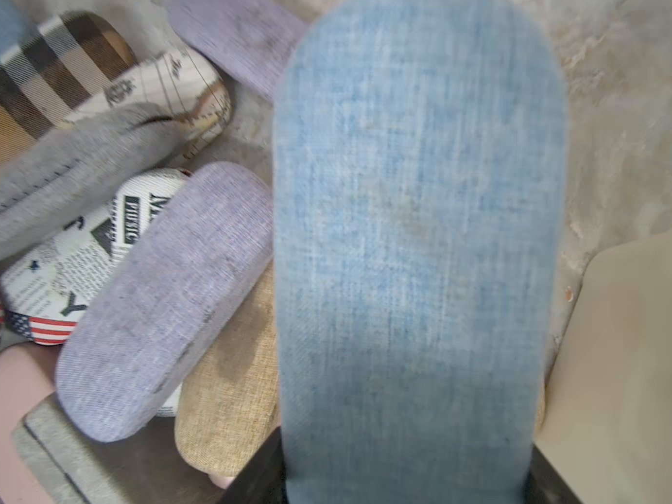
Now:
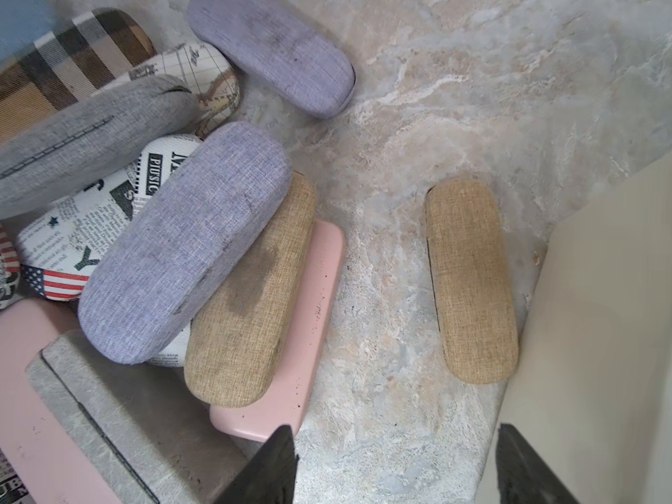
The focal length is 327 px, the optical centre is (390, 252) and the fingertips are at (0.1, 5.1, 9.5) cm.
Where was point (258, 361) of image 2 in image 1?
[252, 431]
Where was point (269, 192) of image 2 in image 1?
[256, 252]
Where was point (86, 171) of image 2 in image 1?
[56, 219]
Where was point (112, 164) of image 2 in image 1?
[87, 206]
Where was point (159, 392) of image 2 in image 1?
[154, 448]
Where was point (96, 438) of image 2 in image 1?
out of view
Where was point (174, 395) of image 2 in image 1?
[171, 447]
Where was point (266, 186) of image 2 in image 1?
[251, 246]
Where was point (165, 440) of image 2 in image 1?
out of view
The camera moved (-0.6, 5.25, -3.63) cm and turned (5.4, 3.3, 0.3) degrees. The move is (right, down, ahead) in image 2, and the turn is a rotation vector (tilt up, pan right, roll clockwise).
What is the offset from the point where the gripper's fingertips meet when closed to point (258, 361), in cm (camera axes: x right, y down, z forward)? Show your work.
In image 1: (252, 431)
Lens distortion: small
Without the rotation = (252, 431) rotated by (-5.4, -3.3, -0.3) degrees = (221, 480)
Shift in y = 480 - 361 = 119 px
Pixels from centre = 480 - 252 = 228 px
Depth = (focal length * move down - pixels from centre * move ahead) / shift = (327 * 5.25 - 228 * (-3.63)) / 119 = (1716.75 - (-827.64)) / 119 = 2544.39 / 119 = 21.4 cm
Right of the camera ~ -8.6 cm
Down from the camera ~ 6.6 cm
Offset = (right, down, depth) - fingertips = (-8.6, 6.6, 21.4) - (0.1, 5.1, 9.5) = (-8.7, 1.5, 11.9) cm
Would closing now pinch that exact spot? no
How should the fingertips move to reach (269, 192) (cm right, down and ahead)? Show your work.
In image 1: (256, 252)
Lens distortion: small
Without the rotation = (256, 252) rotated by (-5.4, -3.3, -0.3) degrees = (233, 284)
Shift in y = 284 - 192 = 92 px
Pixels from centre = 284 - 252 = 32 px
Depth = (focal length * move down - pixels from centre * move ahead) / shift = (327 * 5.25 - 32 * (-3.63)) / 92 = (1716.75 - (-116.16)) / 92 = 1832.91 / 92 = 19.9 cm
Right of the camera ~ -7.4 cm
Down from the camera ~ -3.4 cm
Offset = (right, down, depth) - fingertips = (-7.4, -3.4, 19.9) - (0.1, 5.1, 9.5) = (-7.5, -8.5, 10.4) cm
Would closing now pinch that exact spot? no
